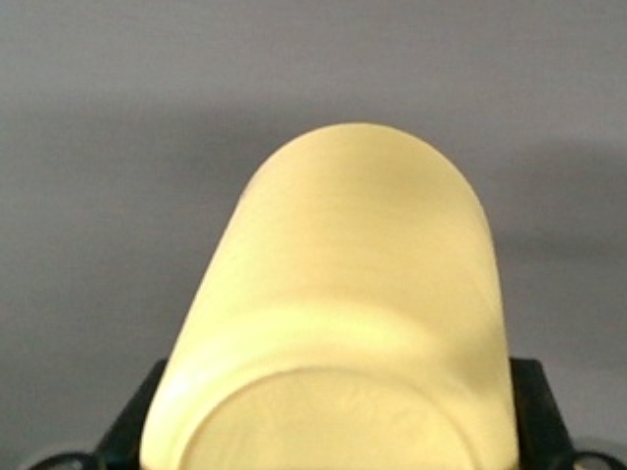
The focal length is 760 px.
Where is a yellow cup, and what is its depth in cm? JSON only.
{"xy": [331, 433], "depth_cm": 11.9}
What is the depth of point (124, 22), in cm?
29.6
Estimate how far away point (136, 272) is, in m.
0.314
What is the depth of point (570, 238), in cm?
28.0
